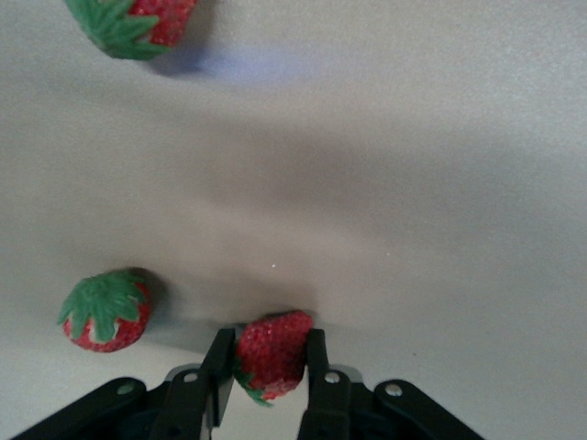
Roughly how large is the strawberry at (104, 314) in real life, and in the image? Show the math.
Real span ≈ 2.8 cm
Opposite edges: (94, 277), (115, 350)
Apparent span = √((115 - 94)² + (350 - 277)²) = 76 px
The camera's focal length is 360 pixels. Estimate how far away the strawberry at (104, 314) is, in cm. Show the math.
Distance = focal length × real span / apparent span = 360 × 2.8 / 76 = 13.3 cm
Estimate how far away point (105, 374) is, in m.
0.171
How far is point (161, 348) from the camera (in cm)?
16.4
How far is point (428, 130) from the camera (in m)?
0.124
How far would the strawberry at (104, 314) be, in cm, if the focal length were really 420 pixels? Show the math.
Distance = focal length × real span / apparent span = 420 × 2.8 / 76 = 15.5 cm
